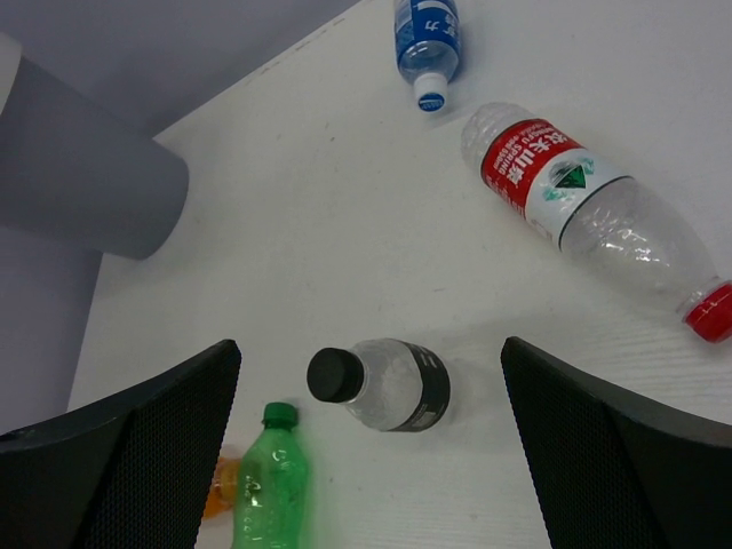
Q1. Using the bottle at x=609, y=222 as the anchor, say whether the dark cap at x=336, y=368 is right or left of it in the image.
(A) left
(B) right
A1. A

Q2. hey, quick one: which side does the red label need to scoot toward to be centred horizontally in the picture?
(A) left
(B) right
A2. A

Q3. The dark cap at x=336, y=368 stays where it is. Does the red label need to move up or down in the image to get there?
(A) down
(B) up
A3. A

